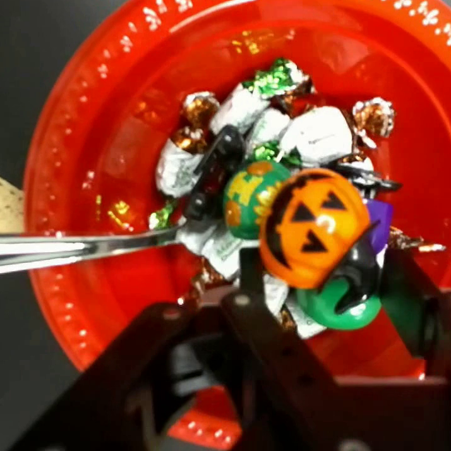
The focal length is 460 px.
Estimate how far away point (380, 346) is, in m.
0.189
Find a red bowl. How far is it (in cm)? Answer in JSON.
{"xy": [387, 47], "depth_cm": 15.9}
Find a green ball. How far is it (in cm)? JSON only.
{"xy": [255, 183], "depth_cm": 15.8}
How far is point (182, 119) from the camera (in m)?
0.179
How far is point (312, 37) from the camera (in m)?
0.162
